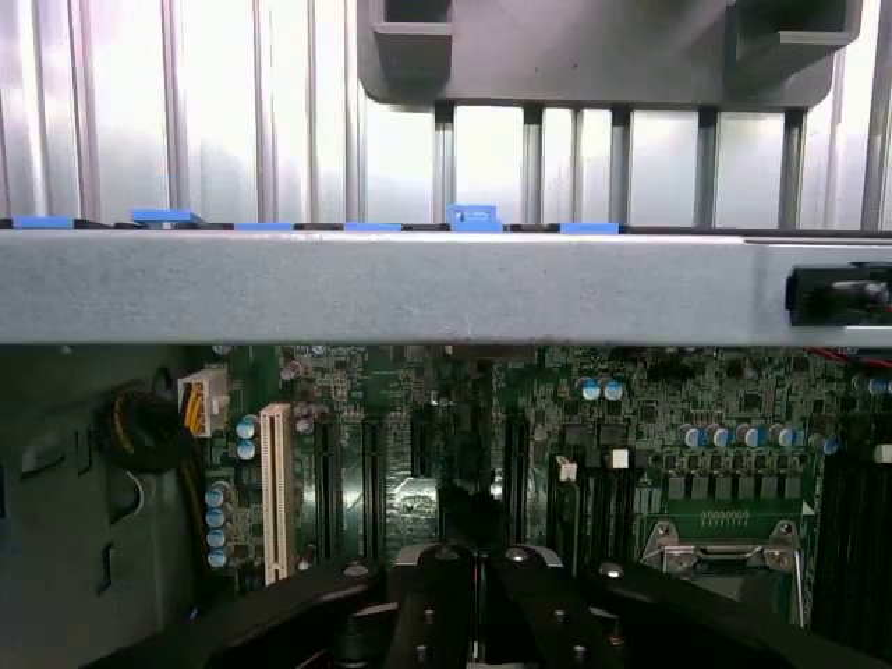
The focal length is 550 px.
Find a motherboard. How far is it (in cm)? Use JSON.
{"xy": [676, 460], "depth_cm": 24.4}
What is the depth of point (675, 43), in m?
0.241
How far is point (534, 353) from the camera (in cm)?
23.8
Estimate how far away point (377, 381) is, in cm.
23.8
